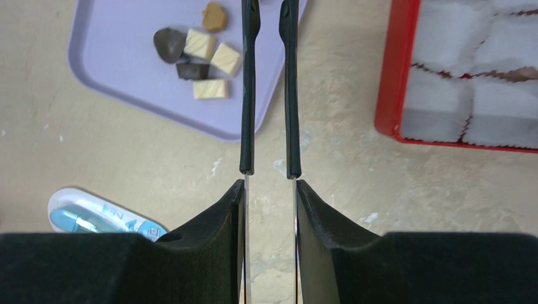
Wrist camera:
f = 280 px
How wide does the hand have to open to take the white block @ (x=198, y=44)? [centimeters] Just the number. 2.8
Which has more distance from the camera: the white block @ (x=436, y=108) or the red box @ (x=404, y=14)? white block
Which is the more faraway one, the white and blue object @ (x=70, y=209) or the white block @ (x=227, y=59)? white and blue object
